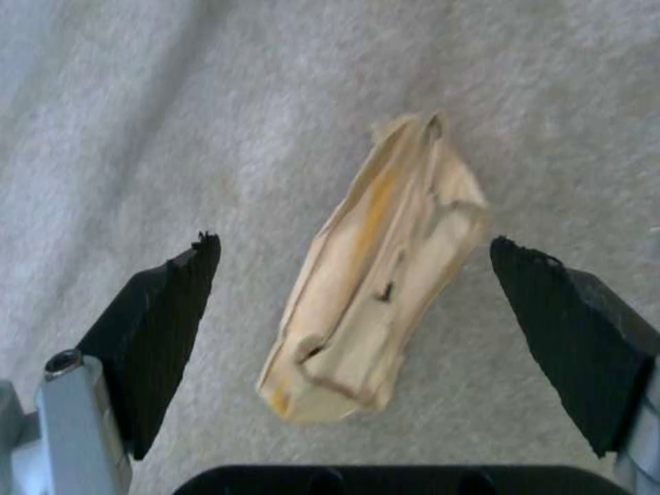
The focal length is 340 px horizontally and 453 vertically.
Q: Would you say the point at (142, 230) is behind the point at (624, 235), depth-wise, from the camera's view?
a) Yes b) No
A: a) Yes
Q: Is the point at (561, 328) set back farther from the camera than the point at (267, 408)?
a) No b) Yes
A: a) No
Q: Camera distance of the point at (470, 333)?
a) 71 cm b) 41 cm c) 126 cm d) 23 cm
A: d) 23 cm
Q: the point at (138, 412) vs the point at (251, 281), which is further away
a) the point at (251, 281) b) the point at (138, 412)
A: a) the point at (251, 281)
